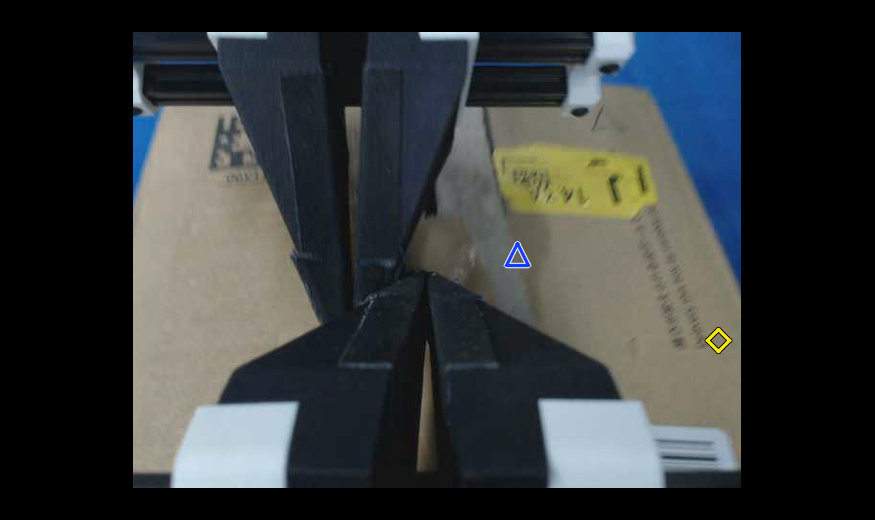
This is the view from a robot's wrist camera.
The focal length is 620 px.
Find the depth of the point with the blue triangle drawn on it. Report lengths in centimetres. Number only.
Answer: 20.5
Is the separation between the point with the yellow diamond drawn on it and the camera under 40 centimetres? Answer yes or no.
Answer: Yes
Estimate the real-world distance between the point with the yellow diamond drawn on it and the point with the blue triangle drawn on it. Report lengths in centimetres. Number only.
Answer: 6.8
